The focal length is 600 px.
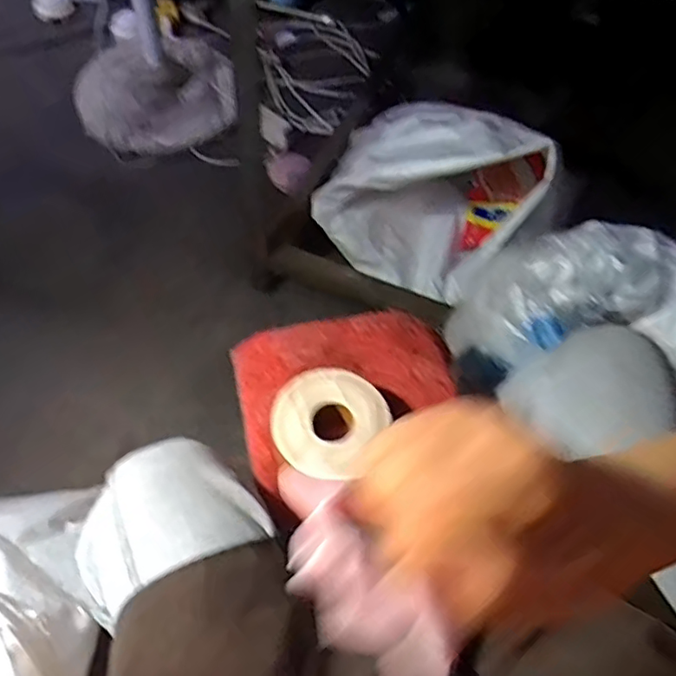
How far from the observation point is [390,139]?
103.2cm

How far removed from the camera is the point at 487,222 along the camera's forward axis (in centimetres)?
107.8

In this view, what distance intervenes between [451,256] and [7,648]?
87.1cm

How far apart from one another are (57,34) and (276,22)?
1.741 ft

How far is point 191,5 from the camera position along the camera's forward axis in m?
1.456

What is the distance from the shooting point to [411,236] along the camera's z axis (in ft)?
3.603

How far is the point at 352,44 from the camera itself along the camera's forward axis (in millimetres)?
1458

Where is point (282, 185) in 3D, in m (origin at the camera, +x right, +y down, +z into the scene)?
(-0.107, -0.297, 1.170)

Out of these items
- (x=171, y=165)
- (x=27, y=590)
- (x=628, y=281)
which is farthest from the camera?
(x=171, y=165)

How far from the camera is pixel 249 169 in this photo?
93.6cm

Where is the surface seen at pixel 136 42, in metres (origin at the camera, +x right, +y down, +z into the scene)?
(-0.413, -0.607, 1.230)

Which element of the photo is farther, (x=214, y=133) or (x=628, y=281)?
(x=214, y=133)

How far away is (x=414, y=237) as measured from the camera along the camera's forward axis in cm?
110.2

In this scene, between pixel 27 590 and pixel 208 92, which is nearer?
pixel 27 590

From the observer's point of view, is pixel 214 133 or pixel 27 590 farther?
pixel 214 133

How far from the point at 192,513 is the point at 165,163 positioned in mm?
932

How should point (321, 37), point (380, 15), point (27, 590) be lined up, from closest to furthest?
point (27, 590) < point (321, 37) < point (380, 15)

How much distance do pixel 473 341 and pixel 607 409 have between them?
24.5 centimetres

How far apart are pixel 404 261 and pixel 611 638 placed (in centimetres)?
76.1

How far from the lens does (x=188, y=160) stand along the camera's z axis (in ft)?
3.907

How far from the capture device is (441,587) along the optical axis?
0.544ft

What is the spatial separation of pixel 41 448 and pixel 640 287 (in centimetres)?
90.8

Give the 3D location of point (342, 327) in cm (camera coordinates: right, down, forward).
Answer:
(0.5, -1.1, 58.9)
